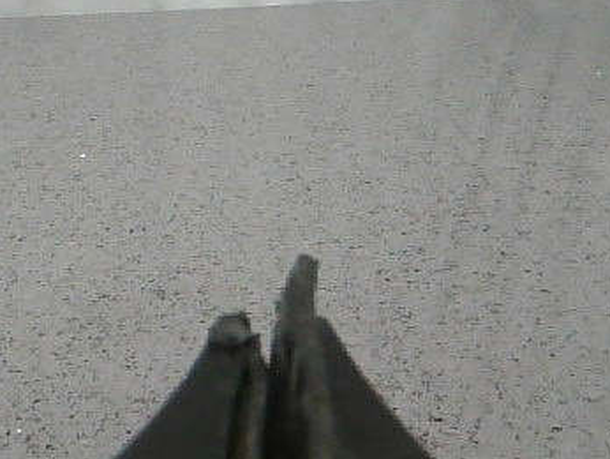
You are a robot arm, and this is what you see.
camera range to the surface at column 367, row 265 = 45.1 cm.
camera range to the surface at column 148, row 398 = 37.3 cm.
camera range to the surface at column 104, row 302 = 42.8 cm.
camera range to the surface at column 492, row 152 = 55.3 cm.
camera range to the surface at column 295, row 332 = 11.2 cm.
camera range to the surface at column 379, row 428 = 9.0 cm.
